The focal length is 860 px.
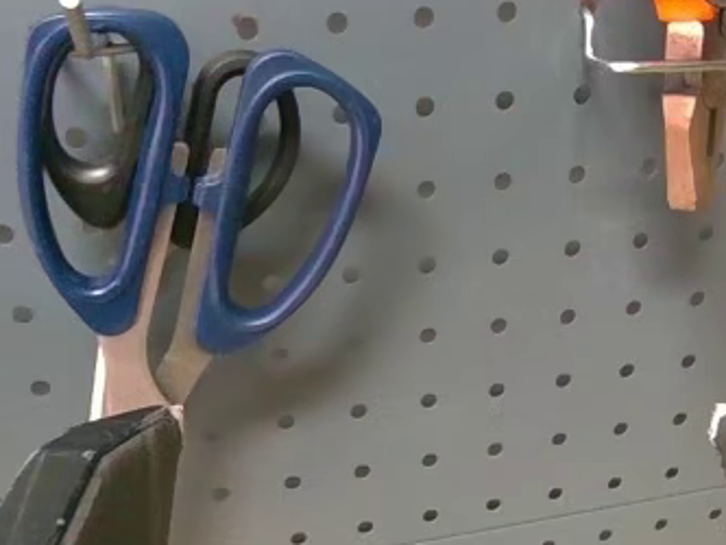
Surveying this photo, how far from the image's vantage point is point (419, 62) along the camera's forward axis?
243 millimetres

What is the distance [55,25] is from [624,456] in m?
0.237

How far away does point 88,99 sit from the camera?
229 mm

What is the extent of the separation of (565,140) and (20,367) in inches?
6.85

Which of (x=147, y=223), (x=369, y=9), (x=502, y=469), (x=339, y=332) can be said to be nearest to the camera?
(x=147, y=223)

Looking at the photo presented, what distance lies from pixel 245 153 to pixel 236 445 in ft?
0.362

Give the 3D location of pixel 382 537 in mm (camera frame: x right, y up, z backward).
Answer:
(7, -96, -303)

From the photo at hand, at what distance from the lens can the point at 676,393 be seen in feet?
1.001

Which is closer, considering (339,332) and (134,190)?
(134,190)

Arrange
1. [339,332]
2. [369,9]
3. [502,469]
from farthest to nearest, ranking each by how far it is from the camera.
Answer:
[502,469] > [339,332] > [369,9]

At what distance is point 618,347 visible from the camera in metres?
0.292

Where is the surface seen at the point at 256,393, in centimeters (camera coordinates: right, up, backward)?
(-3.4, -3.9, -27.0)

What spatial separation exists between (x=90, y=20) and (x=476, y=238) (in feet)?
0.418

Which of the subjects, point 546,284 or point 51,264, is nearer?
point 51,264

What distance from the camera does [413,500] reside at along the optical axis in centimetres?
29.9

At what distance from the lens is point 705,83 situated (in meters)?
0.235

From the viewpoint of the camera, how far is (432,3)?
23.8cm

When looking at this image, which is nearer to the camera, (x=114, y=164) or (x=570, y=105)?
(x=114, y=164)

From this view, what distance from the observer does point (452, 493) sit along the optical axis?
30.1cm

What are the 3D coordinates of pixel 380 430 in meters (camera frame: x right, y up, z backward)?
(0.006, -0.053, -0.285)

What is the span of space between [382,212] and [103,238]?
3.11 inches

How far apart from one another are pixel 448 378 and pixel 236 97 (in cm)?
11.7

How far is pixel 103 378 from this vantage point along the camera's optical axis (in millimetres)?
230
